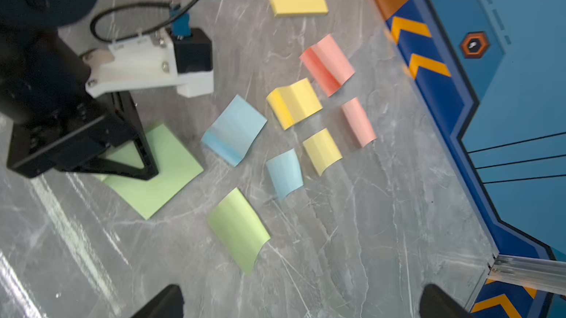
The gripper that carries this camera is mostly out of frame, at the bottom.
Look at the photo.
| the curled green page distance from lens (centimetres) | 30.9 |
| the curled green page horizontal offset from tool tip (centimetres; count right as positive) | -8.0 |
